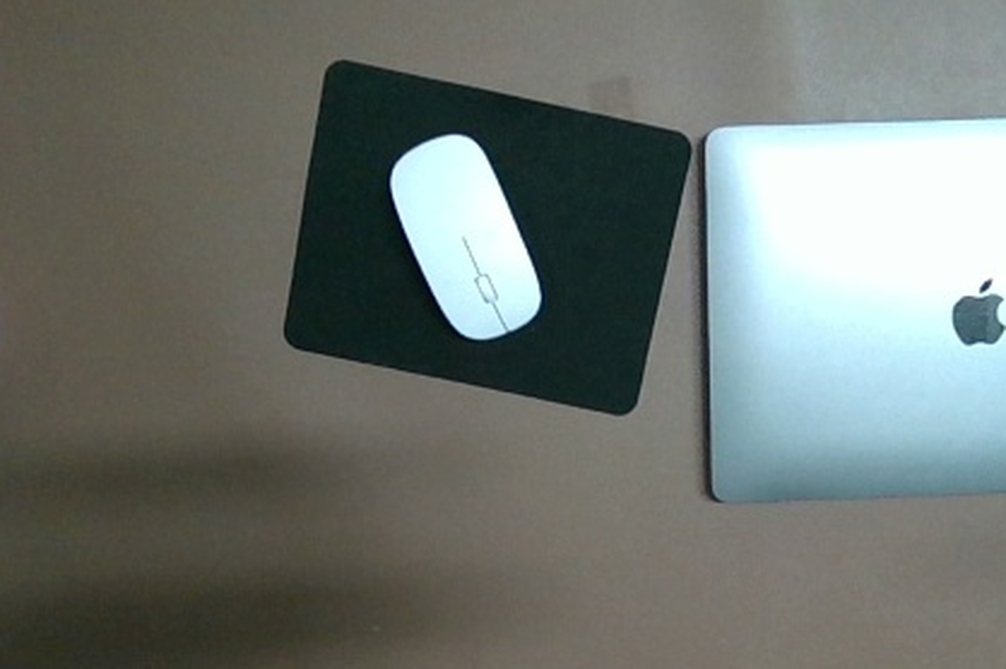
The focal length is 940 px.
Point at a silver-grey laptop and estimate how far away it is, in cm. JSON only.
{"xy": [961, 306], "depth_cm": 52.5}
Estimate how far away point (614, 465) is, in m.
0.55
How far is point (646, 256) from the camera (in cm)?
52.6
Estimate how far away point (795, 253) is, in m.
0.52
